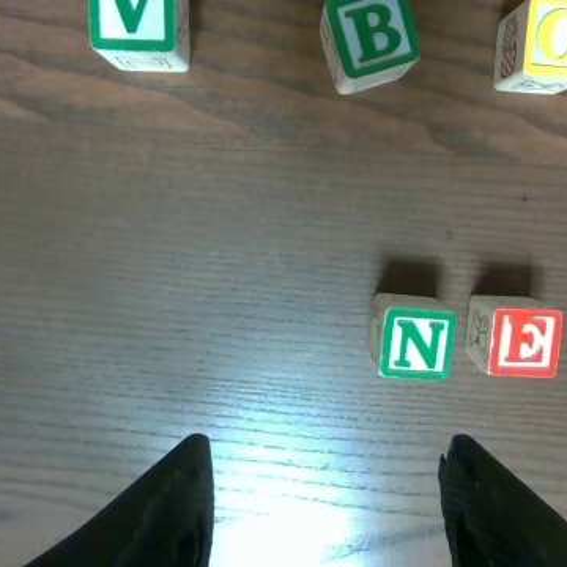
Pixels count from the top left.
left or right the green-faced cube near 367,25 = right
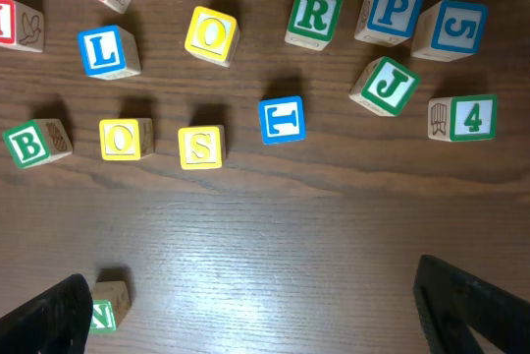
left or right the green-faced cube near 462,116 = right
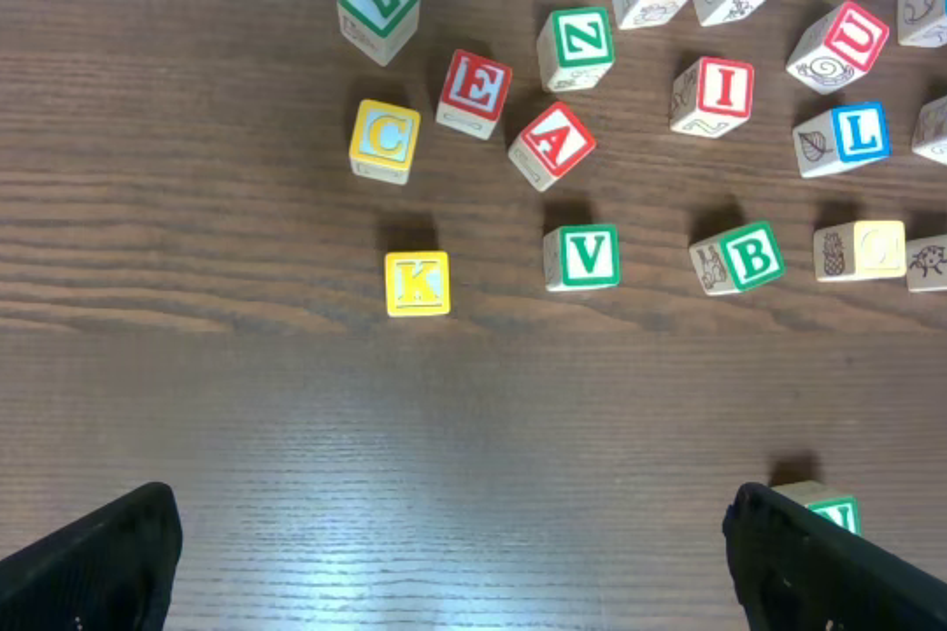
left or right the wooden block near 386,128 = left
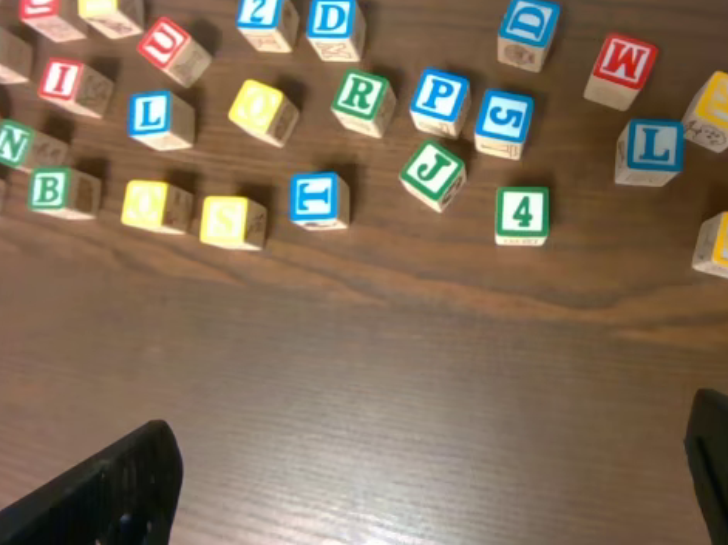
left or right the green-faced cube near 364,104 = left
